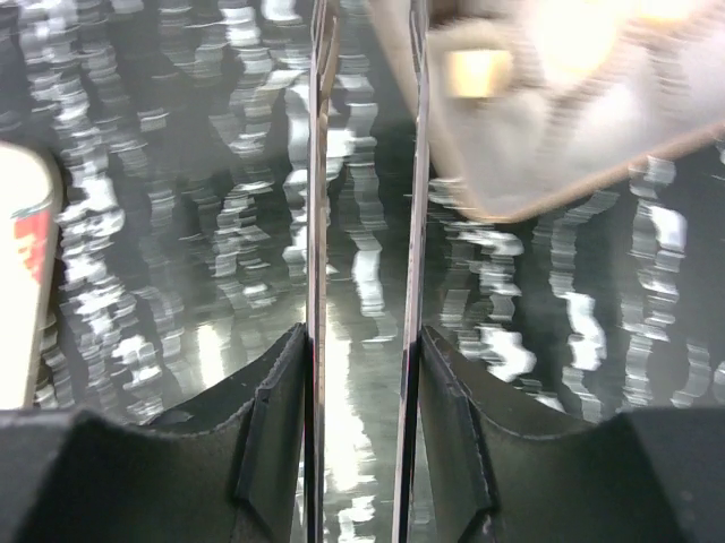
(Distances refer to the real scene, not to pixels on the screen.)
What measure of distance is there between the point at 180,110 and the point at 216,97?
34 millimetres

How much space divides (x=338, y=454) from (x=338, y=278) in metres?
0.140

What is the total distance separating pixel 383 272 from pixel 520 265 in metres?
0.095

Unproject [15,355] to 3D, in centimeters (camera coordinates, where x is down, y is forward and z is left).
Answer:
(7.6, 41.8, 33.5)

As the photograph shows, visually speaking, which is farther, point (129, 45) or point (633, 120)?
point (129, 45)

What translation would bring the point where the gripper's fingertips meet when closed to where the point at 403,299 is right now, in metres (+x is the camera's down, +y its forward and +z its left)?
(-0.003, 0.174, -0.029)

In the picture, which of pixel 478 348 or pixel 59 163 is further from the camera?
pixel 59 163

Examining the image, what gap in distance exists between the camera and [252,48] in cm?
32.9

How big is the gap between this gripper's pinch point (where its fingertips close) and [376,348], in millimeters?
187

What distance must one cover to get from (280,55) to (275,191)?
9.9 centimetres

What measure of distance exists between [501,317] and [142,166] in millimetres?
309

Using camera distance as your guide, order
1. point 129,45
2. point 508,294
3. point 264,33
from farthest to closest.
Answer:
point 129,45 → point 264,33 → point 508,294

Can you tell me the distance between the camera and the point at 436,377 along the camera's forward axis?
10.3 centimetres

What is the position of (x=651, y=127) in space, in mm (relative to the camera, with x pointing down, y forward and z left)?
(-83, 245, -159)

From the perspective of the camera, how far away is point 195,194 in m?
0.355

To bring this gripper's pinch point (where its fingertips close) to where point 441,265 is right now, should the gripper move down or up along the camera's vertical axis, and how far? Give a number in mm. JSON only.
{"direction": "up", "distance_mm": 27}

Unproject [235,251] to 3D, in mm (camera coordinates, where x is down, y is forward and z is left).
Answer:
(-20, 352, 105)

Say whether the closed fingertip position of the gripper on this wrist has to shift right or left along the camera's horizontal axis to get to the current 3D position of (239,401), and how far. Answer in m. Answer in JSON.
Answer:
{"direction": "left", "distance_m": 0.022}

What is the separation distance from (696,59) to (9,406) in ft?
2.003

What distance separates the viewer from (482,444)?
65 millimetres

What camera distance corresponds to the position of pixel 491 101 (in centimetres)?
27.0

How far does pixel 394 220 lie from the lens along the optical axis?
1.043 feet

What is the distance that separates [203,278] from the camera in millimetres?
363

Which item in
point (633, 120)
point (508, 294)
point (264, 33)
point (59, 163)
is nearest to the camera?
point (633, 120)

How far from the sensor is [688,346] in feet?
0.920

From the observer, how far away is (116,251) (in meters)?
0.381

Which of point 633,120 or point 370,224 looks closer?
point 633,120
